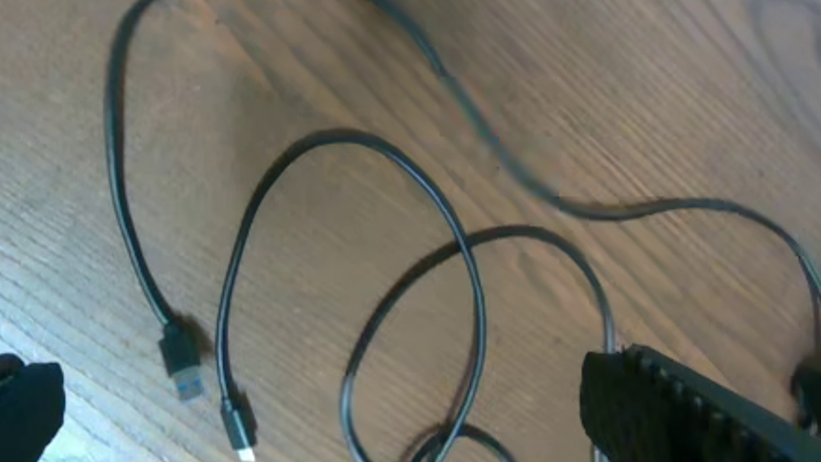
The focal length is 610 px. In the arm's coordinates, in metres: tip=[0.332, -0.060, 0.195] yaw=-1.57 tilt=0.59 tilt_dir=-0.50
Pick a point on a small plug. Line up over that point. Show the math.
Small plug: pixel (180, 350)
Where the gripper would land: (189, 264)
Offset right in the image ≈ -0.004 m
Offset up in the image ≈ -0.040 m
Image right, in the arm's axes = (cos(yaw), sin(yaw)) = (cos(-1.57), sin(-1.57)) = (0.001, -1.000)
Image up, in the arm's axes = (-sin(yaw), cos(yaw)) = (1.000, 0.001)
Move = offset right × image right + offset up × image up = -0.004 × (0.001, -1.000) + (-0.040) × (1.000, 0.001) = (-0.040, 0.004) m
Goal = tip + move = (0.332, -0.060) + (-0.040, 0.004) = (0.292, -0.056) m
Length of the move = √((-0.040)² + 0.004²) = 0.040 m
Lined up before moving (within 0.02 m)? 0.040 ≥ 0.02, so no
